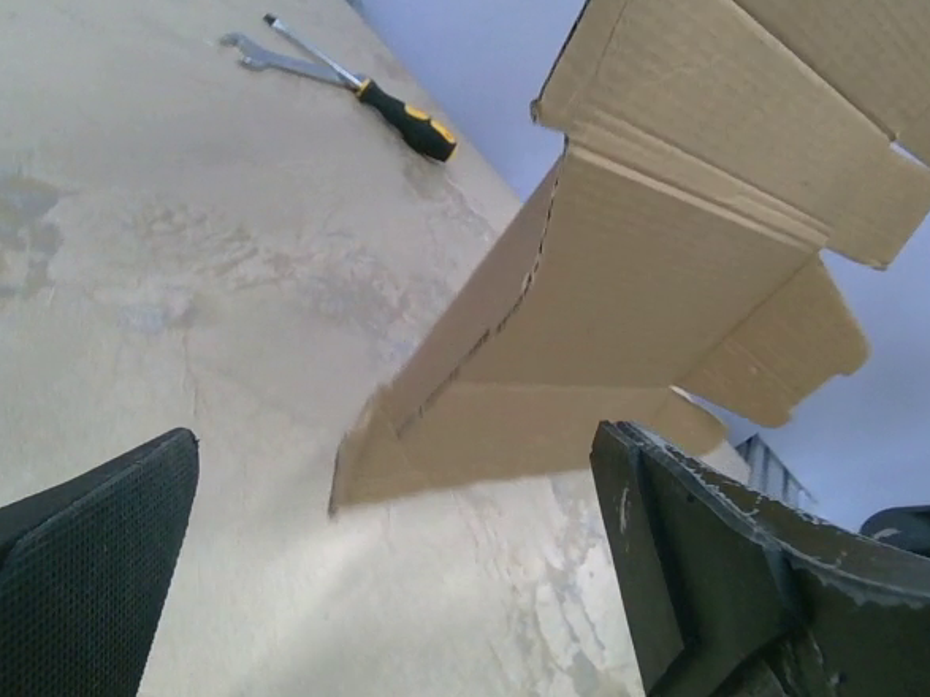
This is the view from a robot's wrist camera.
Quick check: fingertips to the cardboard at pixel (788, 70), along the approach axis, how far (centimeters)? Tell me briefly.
Still 10.1 centimeters.
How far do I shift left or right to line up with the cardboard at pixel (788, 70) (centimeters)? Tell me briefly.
Maybe 10.7 centimeters to the right.
